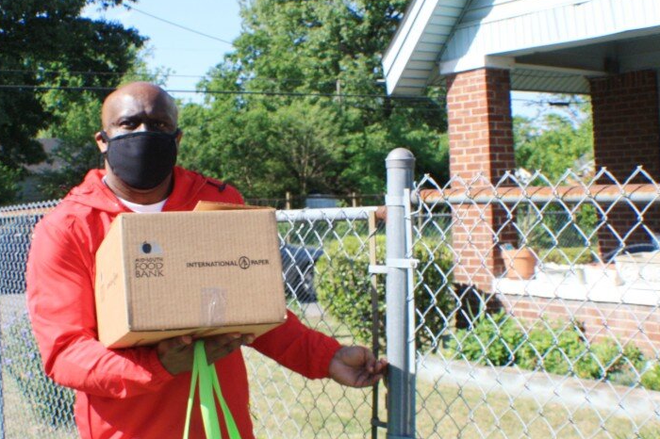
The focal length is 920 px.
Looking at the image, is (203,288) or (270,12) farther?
(270,12)

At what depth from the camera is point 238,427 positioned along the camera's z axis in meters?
2.49

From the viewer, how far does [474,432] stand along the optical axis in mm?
6533

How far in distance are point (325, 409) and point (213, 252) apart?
5726mm

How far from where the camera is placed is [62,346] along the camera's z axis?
2206 mm

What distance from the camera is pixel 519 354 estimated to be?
740 centimetres

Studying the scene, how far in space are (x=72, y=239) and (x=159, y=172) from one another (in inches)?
11.4

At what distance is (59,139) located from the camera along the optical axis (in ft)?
125

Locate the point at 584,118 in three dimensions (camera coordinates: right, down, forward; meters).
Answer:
(11.77, -4.68, 43.63)

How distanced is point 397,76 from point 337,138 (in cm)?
2515

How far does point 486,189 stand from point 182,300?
950 millimetres

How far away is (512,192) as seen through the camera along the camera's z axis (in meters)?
2.50

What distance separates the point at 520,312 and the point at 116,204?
668cm

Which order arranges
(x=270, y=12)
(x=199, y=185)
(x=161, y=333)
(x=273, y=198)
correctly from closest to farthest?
(x=161, y=333)
(x=199, y=185)
(x=273, y=198)
(x=270, y=12)

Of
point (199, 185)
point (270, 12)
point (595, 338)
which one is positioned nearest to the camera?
point (199, 185)

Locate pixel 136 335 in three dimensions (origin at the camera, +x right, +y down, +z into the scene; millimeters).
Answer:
(-431, 259, 2026)

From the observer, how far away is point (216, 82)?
44.3 m

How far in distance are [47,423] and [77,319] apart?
4.04 meters

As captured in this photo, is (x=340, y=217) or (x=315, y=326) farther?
(x=315, y=326)

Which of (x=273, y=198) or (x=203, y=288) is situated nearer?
(x=203, y=288)

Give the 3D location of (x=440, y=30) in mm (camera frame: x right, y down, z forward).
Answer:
(1165, -1994, 9907)

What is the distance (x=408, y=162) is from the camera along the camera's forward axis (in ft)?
8.10

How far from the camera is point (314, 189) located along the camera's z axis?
117ft
